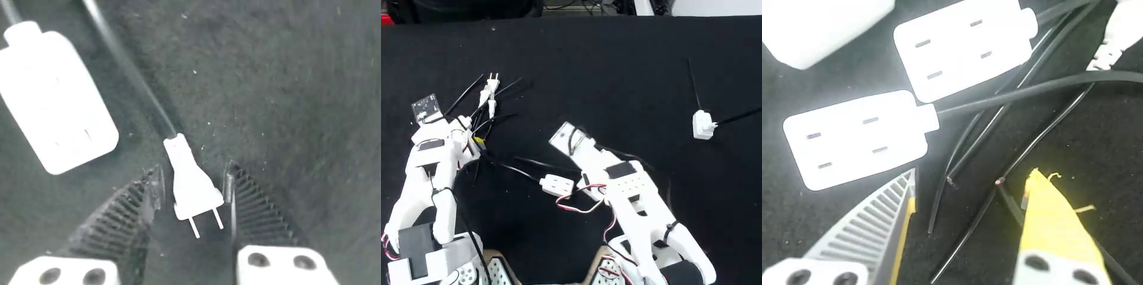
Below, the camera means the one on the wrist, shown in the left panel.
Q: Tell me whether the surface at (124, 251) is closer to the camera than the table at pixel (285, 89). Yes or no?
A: yes
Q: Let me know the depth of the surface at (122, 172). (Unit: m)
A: 0.130 meters
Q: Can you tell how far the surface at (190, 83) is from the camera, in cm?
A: 12.6 centimeters
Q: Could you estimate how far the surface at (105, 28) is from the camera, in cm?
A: 11.6 centimeters
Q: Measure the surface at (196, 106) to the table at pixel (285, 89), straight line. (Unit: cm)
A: 4.6 centimeters
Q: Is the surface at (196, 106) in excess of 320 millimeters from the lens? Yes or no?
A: no
